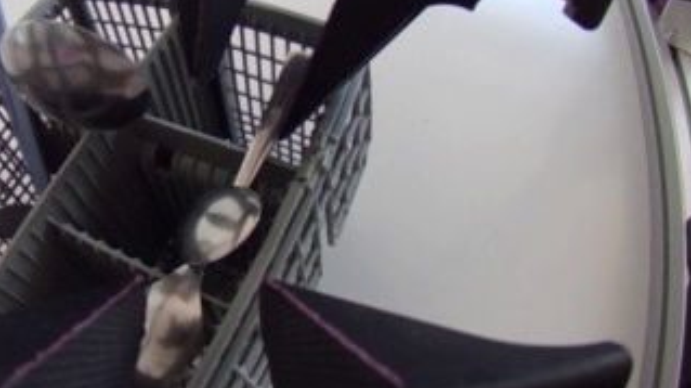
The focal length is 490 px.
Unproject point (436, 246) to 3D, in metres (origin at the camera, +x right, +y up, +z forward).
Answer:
(0.051, -0.029, 0.271)

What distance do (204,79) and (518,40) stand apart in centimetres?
28.4

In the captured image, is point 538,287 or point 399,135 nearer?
point 538,287

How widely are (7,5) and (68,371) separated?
44.1 centimetres

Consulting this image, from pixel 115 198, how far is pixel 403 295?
0.152m

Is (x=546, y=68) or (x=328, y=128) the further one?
(x=546, y=68)

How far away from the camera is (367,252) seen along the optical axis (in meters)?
0.265

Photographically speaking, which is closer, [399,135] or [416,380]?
[416,380]

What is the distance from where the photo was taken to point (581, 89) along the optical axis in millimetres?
339

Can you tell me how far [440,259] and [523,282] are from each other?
0.169 ft

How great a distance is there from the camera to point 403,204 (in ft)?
0.921

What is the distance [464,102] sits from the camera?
321 mm

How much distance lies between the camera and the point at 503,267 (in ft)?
0.878

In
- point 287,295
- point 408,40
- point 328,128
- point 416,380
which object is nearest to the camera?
point 416,380

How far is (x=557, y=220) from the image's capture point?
0.935 feet

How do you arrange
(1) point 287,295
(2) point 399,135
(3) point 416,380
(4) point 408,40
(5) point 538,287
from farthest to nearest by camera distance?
(4) point 408,40, (2) point 399,135, (5) point 538,287, (1) point 287,295, (3) point 416,380

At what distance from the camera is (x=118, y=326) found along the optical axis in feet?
0.267

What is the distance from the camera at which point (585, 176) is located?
0.992ft

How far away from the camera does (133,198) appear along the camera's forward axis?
206mm

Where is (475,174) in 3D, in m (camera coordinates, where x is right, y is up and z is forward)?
(0.081, 0.011, 0.295)

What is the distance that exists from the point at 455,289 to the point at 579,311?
0.080 m

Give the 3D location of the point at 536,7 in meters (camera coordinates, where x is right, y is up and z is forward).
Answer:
(0.172, 0.150, 0.380)

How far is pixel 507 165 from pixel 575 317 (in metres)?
0.102
